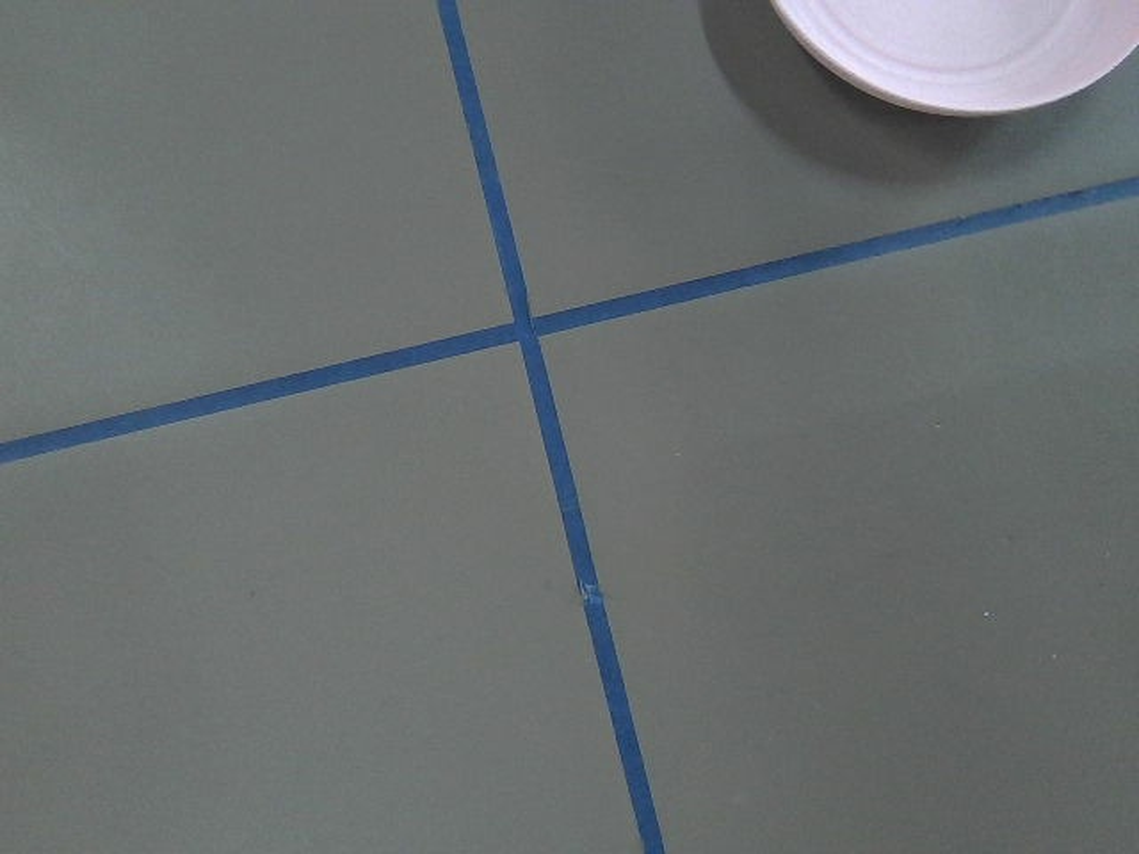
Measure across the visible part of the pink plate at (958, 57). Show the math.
Real size ≈ 15.8 cm
Edges: (817, 57), (1123, 57)
Size in the image = 1123 − 817 = 306 px
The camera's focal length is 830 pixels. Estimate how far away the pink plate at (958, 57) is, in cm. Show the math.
Distance from the camera = focal length × real size / size in the image = 830 × 15.8 / 306 = 42.9 cm
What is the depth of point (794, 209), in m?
0.432
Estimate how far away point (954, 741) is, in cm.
40.5
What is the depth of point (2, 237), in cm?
42.4
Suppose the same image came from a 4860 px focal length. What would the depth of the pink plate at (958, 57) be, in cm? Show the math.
Distance from the camera = focal length × real size / size in the image = 4860 × 15.8 / 306 = 250.9 cm
